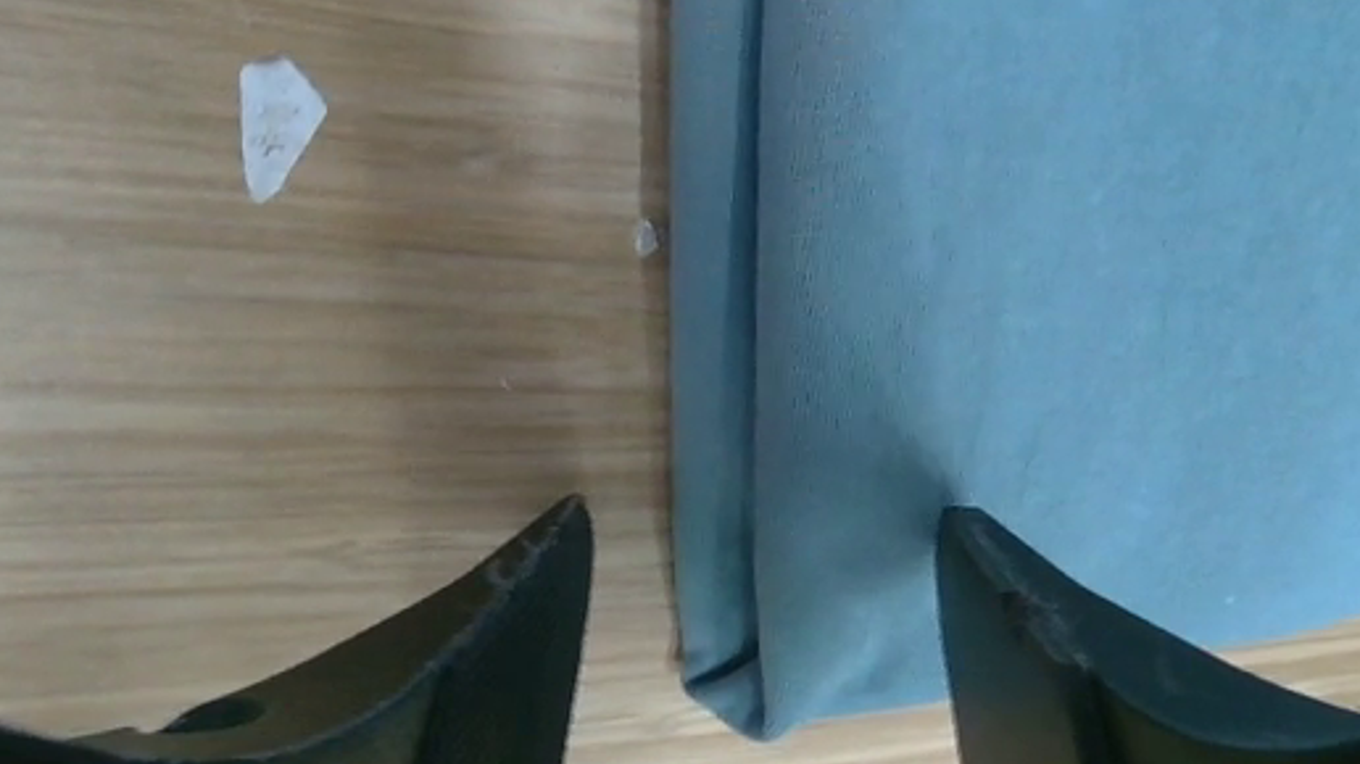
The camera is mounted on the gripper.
Where in the image do you see a small white fleck, and how far from the camera (in centimeters)?
=> (278, 119), 11.9 cm
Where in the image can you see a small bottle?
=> I can't find the small bottle in this picture.
